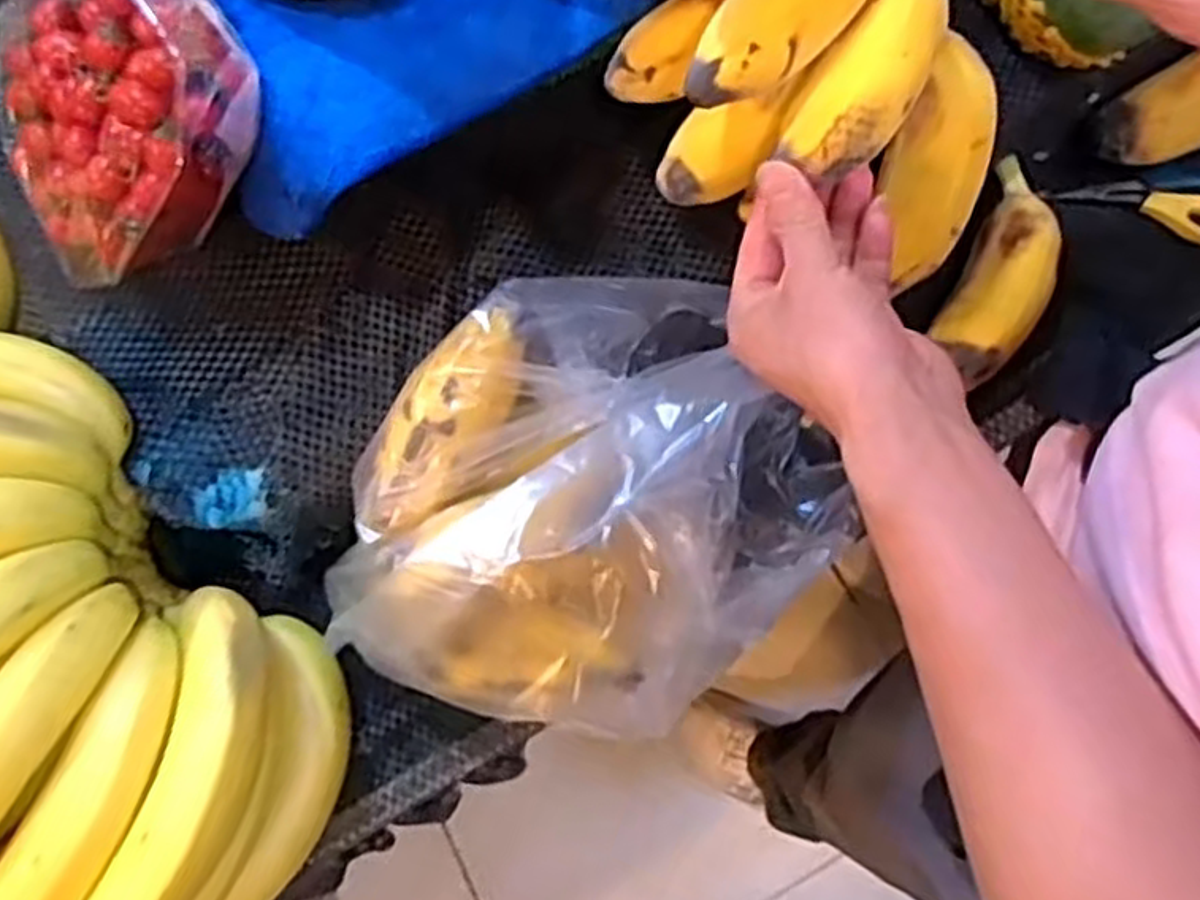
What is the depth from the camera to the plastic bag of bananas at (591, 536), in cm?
47.2
